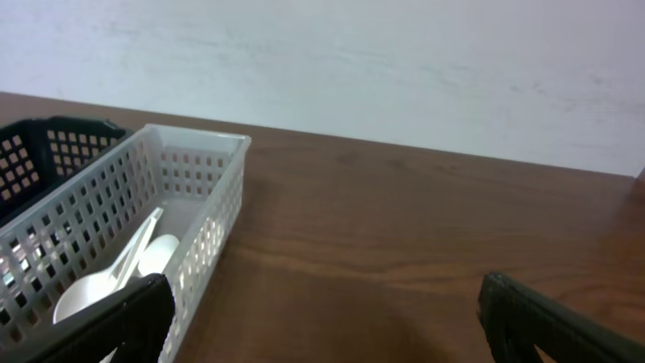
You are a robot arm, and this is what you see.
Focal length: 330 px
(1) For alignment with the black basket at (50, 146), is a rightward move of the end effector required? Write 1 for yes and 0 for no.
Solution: 0
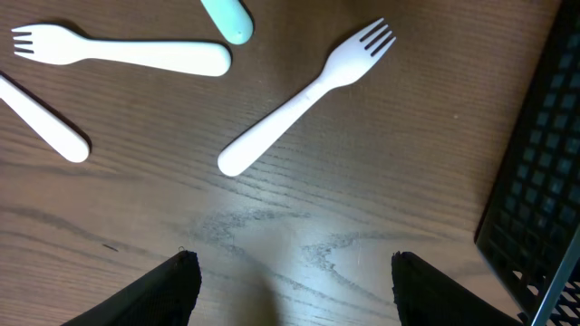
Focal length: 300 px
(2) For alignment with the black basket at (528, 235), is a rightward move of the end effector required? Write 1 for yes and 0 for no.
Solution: 1
